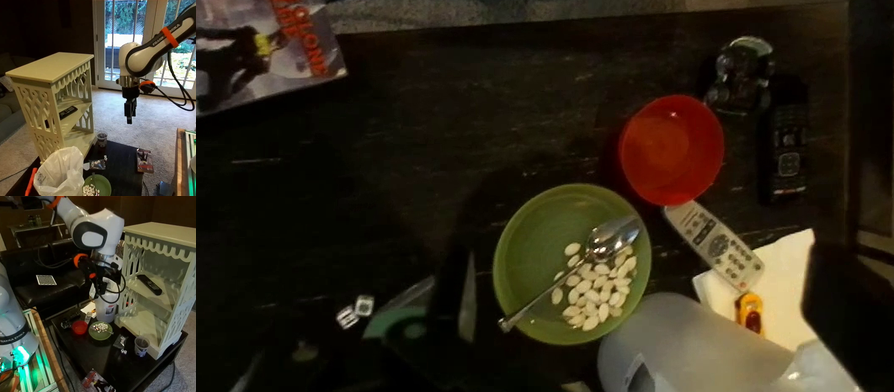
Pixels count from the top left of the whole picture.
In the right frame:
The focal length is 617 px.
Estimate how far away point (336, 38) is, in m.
0.615
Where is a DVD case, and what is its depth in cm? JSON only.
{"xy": [236, 48], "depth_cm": 60.0}
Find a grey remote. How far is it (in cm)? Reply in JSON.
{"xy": [714, 245], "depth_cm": 71.7}
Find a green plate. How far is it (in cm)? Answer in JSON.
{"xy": [529, 251], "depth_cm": 68.1}
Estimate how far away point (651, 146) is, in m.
0.689
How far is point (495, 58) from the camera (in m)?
0.657
